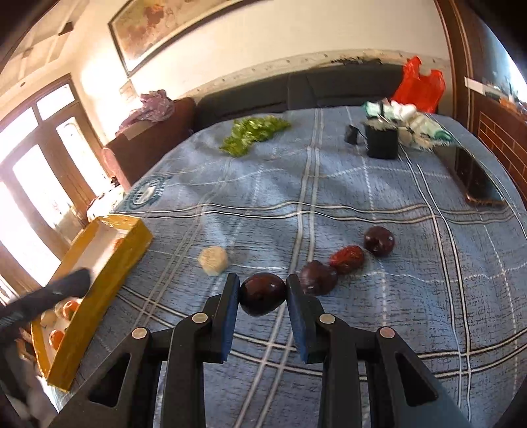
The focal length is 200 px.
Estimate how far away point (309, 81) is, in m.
1.07
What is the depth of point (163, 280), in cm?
21.7
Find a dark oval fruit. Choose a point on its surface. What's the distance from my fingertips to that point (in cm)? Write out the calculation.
Where the fingertips would meet: pixel (262, 283), depth ≈ 12.9 cm
Dark oval fruit: pixel (262, 294), depth ≈ 10.6 cm
Ahead = object depth - fingertip depth = 10.6 - 12.9 = -2.3 cm
Right of the fingertips ≈ 0.0 cm
Down from the fingertips ≈ 0.0 cm
Distance = √(ahead² + right² + down²) = √((-2.3)² + 0.0² + 0.0²) = 2.3 cm
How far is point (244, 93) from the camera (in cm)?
128.0
